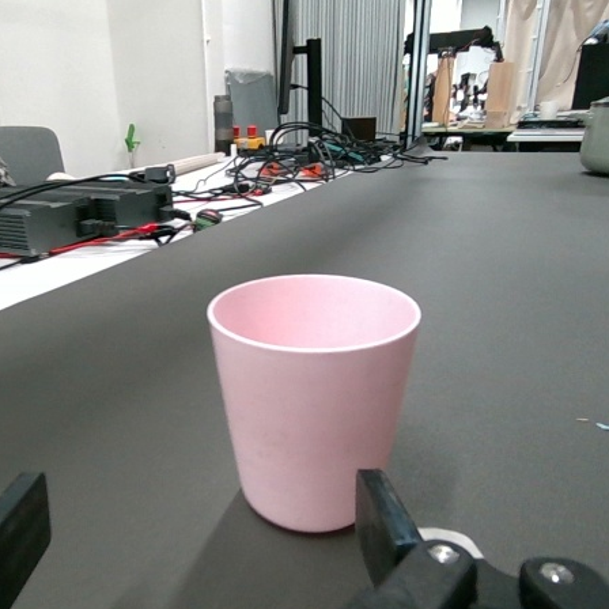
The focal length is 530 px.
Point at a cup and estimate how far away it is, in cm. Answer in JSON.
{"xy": [305, 418], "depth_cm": 16.7}
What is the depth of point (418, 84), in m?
1.69
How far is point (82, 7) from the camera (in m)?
2.62
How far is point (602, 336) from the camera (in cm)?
34.9
